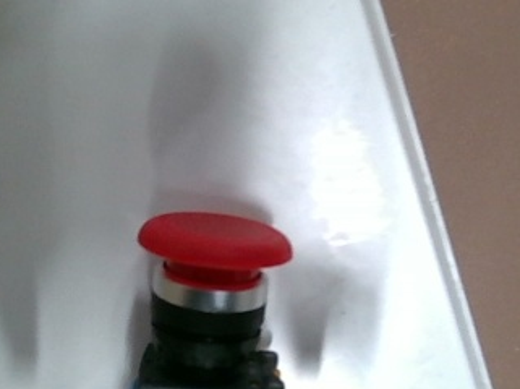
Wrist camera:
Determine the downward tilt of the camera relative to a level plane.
83 deg
